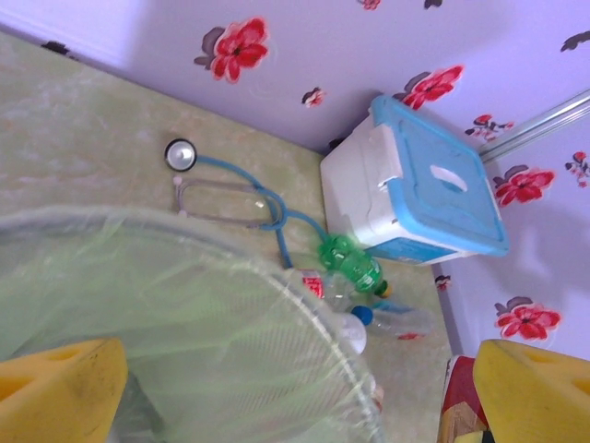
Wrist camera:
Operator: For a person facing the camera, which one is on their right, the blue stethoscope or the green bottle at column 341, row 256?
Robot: The blue stethoscope
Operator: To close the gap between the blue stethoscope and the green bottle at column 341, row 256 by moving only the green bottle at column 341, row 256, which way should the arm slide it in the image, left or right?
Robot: Left
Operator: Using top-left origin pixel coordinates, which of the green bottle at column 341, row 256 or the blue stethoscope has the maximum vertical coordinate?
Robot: The green bottle
